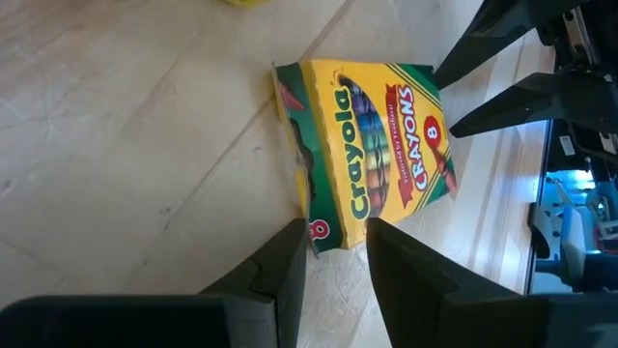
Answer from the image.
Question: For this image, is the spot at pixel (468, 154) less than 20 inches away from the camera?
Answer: yes

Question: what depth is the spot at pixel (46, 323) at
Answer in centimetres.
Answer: That's 3.5 centimetres.

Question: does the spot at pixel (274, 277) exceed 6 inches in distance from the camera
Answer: no

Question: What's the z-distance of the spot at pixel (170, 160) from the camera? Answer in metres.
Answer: Estimated at 0.082 metres.

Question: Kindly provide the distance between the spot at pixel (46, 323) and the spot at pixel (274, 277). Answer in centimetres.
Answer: About 3.7 centimetres apart.

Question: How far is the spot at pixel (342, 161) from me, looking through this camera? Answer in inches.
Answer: Somewhere near 4.1 inches.

